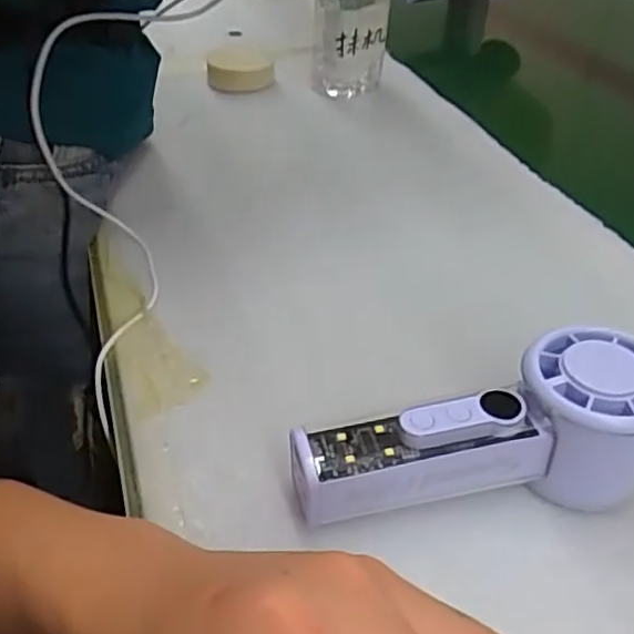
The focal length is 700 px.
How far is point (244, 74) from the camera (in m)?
0.673
